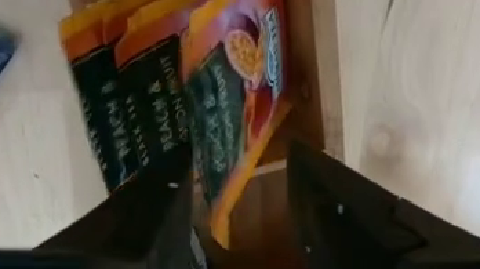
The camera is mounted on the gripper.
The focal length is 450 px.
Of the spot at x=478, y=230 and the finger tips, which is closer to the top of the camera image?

the finger tips

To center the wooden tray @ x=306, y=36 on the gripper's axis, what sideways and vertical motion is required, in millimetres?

right by 22 millimetres, up by 20 millimetres

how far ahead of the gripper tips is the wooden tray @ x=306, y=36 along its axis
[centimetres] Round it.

4 centimetres

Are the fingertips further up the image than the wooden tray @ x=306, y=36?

no

